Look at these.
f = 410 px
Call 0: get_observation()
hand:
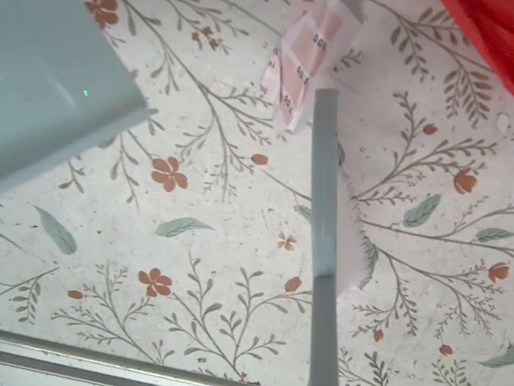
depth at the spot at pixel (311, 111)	20.3cm
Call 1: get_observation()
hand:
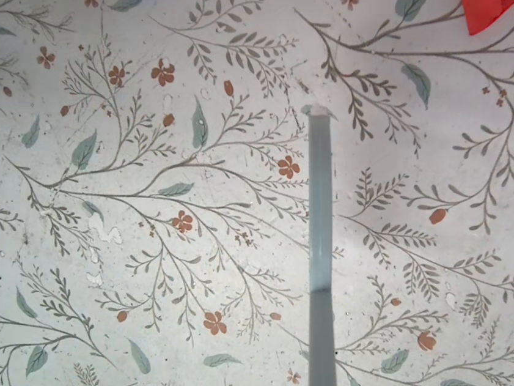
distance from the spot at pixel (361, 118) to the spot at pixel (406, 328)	13.3cm
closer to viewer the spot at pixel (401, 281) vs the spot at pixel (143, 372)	the spot at pixel (401, 281)
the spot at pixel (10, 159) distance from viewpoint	35.9cm
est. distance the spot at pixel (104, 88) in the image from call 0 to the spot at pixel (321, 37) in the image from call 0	10.6cm
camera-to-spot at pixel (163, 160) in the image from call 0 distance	22.5cm
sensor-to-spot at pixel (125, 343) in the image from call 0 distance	26.7cm
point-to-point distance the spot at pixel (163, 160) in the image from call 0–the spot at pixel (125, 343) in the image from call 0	11.6cm
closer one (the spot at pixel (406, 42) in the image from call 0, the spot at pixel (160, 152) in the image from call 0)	the spot at pixel (406, 42) in the image from call 0
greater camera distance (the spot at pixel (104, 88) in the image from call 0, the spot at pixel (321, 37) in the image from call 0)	the spot at pixel (321, 37) in the image from call 0
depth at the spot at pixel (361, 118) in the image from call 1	25.7cm
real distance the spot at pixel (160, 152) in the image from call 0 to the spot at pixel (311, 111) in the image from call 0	8.0cm
